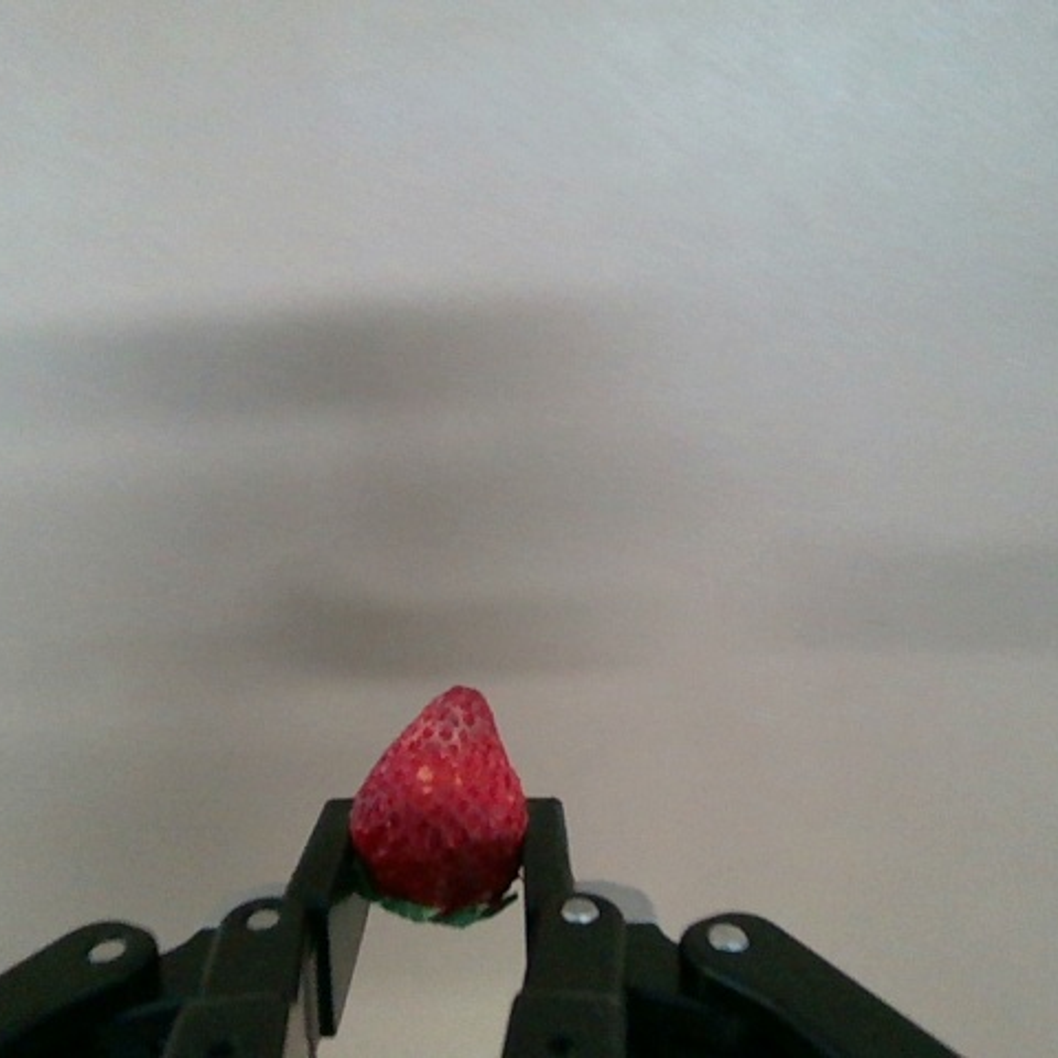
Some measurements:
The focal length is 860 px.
The real width of the strawberry is roughly 30 mm.
